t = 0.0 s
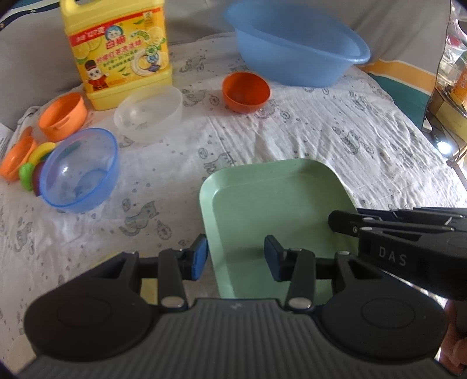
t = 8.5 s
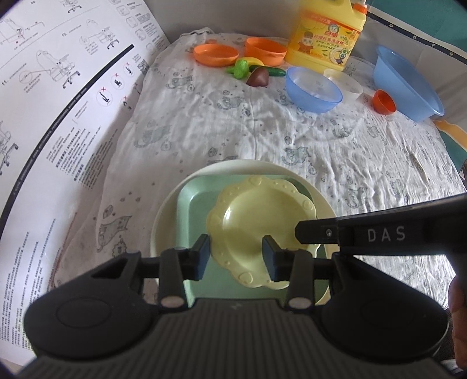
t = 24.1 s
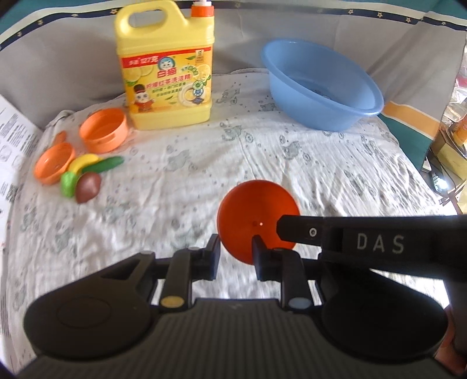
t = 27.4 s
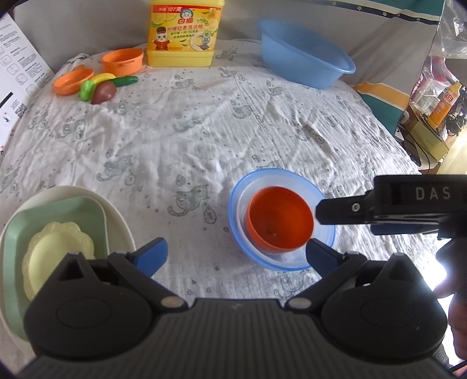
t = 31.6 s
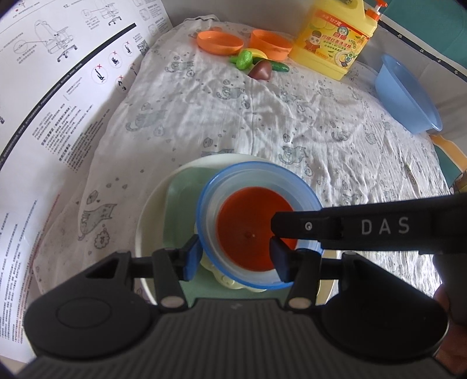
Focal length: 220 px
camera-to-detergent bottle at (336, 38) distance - 35 cm
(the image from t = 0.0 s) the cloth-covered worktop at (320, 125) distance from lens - 29 cm
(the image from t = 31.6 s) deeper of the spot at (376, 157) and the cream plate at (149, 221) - the spot at (376, 157)
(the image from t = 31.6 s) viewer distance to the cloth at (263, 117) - 30 cm
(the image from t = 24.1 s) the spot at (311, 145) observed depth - 37 cm
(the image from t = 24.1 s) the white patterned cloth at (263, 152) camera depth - 35 cm
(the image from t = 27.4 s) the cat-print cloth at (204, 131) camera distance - 30 cm
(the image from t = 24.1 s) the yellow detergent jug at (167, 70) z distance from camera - 28 cm
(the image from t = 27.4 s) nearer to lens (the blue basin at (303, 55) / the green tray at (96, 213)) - the green tray
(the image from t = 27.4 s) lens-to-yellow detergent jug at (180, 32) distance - 34 cm
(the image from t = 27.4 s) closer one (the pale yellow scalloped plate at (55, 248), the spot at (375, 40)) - the pale yellow scalloped plate at (55, 248)
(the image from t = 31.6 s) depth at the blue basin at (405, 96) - 37 cm
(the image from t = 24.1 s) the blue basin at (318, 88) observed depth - 49 cm
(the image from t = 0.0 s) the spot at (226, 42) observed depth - 37 cm
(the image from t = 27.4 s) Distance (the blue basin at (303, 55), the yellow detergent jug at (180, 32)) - 26 cm
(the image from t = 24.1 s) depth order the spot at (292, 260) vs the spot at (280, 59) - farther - the spot at (280, 59)
